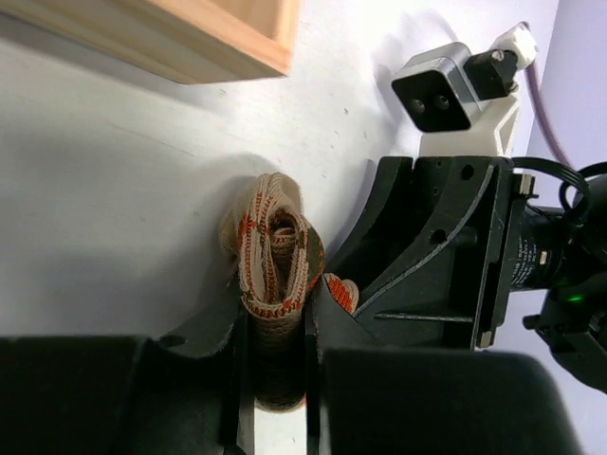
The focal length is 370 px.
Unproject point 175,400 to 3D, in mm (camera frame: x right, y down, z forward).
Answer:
(-12, 16, 34)

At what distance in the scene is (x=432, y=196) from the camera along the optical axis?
0.641 ft

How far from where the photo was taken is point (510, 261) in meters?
0.19

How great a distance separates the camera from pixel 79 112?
0.11m

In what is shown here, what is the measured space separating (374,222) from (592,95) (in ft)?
2.27

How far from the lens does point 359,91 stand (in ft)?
0.72

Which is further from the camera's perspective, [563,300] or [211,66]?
[563,300]

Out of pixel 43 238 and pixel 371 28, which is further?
pixel 371 28

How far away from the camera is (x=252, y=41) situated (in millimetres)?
88

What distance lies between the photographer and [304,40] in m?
0.18

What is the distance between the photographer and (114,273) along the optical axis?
4.94 inches

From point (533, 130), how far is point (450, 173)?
2.147ft

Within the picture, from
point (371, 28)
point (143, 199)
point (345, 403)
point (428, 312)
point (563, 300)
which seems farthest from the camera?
point (563, 300)

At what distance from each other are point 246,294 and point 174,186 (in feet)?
0.19

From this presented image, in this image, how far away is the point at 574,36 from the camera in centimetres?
67.1

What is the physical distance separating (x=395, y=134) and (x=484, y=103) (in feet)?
0.23

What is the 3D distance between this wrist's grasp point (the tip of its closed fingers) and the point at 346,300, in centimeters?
3.1

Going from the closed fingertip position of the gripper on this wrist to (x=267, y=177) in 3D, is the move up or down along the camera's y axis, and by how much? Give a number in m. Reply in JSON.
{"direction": "up", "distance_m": 0.037}

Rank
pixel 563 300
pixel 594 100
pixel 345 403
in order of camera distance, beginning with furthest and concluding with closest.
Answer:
1. pixel 594 100
2. pixel 563 300
3. pixel 345 403

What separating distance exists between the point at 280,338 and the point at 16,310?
82 mm

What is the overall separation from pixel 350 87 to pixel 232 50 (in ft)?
0.46

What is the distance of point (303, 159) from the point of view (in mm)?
192

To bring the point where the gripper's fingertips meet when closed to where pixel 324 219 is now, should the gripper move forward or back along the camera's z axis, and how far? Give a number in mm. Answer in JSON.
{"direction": "forward", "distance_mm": 68}

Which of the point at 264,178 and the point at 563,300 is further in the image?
the point at 563,300

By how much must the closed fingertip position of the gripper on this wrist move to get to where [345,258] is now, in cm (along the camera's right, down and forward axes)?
(2.9, -0.3, 4.6)

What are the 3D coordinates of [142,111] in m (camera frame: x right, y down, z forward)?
(-0.053, -0.039, 0.122)

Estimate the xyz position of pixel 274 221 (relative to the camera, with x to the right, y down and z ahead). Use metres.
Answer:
(-0.010, -0.003, 0.130)
